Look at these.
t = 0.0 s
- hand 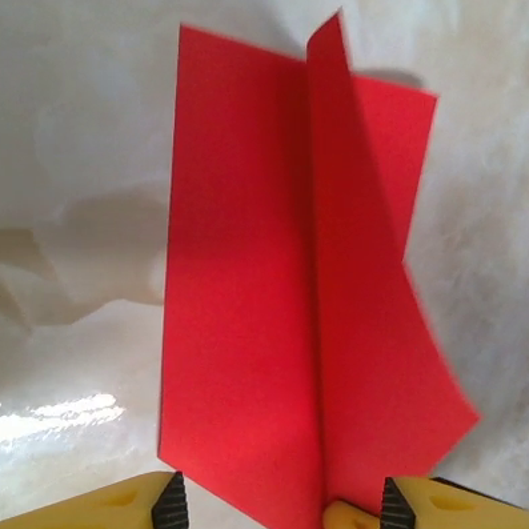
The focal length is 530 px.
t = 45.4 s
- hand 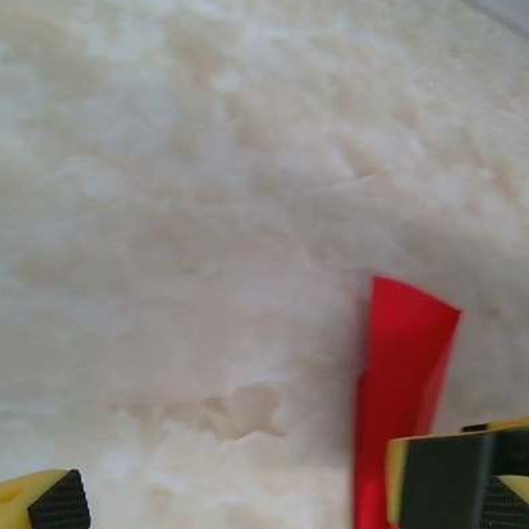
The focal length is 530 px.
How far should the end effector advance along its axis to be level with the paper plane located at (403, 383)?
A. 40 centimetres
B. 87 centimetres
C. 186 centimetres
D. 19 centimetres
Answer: D
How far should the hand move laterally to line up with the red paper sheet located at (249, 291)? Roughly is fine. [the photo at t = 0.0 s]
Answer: 1 centimetre to the left
